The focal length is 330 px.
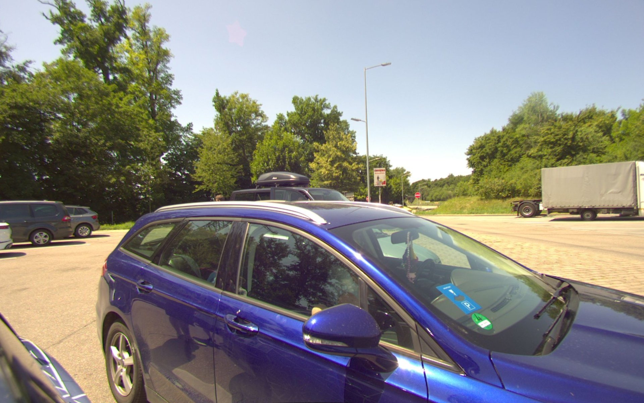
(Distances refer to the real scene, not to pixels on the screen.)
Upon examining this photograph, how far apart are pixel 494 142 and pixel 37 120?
163 feet

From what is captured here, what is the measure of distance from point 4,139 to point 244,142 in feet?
93.1

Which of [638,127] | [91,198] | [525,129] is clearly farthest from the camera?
[525,129]

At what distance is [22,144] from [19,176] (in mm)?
2072

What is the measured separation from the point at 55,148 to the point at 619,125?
175 feet

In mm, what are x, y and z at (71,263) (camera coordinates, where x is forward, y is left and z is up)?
(8868, 6507, -1613)

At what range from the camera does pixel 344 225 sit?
8.29ft

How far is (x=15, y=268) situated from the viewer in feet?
27.0

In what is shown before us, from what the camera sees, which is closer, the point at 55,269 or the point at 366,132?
the point at 55,269

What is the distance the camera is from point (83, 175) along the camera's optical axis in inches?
952

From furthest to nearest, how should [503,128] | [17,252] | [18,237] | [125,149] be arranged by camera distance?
[503,128] → [125,149] → [18,237] → [17,252]

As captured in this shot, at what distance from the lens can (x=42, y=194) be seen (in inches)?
929

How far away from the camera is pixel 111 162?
29745 millimetres

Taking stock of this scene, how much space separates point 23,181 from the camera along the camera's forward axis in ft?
70.2

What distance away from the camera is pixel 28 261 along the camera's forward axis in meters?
9.46

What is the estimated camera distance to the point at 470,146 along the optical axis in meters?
49.3

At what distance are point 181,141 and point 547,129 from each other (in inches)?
1679

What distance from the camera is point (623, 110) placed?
1449 inches

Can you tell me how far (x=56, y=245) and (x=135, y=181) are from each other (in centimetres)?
1620

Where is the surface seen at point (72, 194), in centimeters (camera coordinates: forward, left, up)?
(2368, 1729, 36)

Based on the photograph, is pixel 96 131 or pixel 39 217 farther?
pixel 96 131

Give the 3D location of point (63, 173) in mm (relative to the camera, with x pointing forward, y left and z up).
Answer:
(24727, 18749, 1934)
